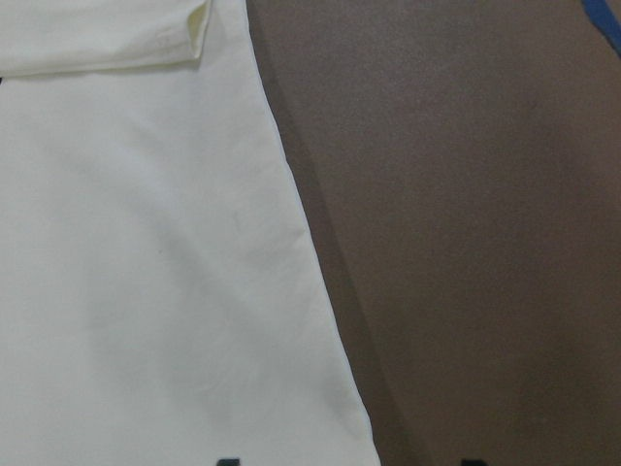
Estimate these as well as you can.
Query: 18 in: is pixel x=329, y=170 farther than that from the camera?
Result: No.
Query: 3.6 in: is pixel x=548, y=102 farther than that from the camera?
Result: Yes.
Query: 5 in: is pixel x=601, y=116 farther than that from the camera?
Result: Yes.
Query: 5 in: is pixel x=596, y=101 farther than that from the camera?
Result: Yes.
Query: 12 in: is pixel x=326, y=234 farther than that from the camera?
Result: No.
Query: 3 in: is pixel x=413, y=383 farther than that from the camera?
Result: Yes.
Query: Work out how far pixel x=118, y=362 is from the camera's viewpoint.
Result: 7.8 in.
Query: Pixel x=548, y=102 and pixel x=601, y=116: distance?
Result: 0.8 in.
